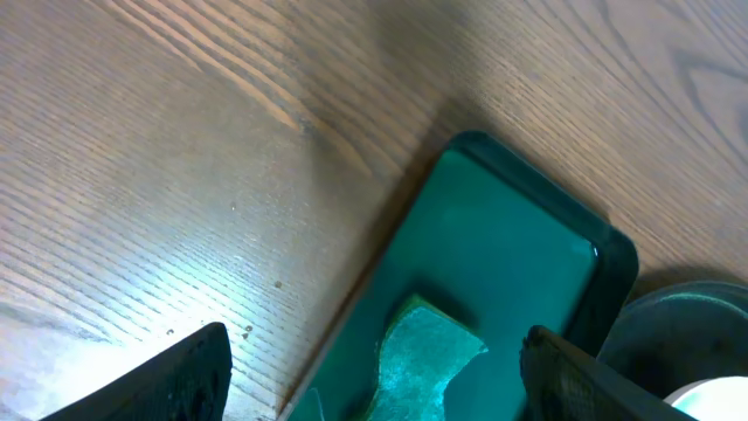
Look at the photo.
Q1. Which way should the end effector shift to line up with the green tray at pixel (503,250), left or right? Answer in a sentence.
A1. To reach the green tray, the hand has to go right.

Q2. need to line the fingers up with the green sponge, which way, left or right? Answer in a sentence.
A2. To center on the green sponge, the arm must translate right.

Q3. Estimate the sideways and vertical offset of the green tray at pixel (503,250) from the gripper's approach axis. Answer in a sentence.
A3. In the gripper frame, pointing the fingers straight at the green tray at pixel (503,250) calls for a shift of 104 mm right and 93 mm down.

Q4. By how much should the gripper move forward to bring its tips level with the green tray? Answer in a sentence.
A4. For the fingertips to be even with the green tray, the arm must advance 194 mm.

